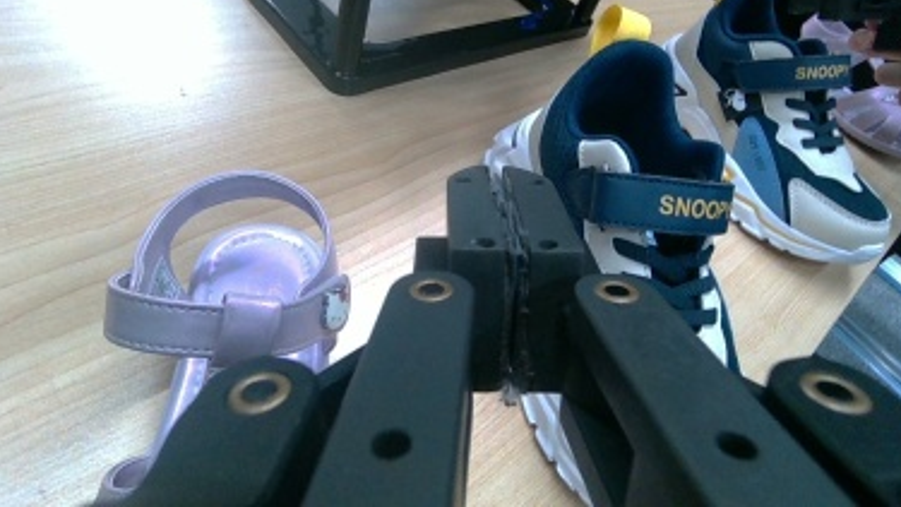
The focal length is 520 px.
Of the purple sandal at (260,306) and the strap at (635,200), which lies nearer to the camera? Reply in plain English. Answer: Of the purple sandal at (260,306) and the strap at (635,200), nearest the camera position is the purple sandal.
